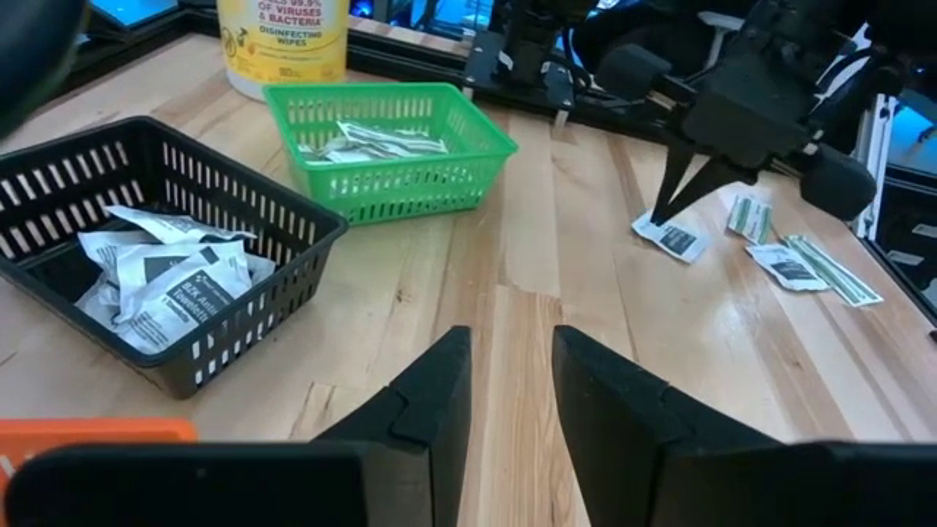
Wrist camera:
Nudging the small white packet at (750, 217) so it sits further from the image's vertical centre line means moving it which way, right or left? Right.
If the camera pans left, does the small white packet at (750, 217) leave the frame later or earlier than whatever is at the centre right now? Earlier.
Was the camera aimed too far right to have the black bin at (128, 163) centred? Yes.
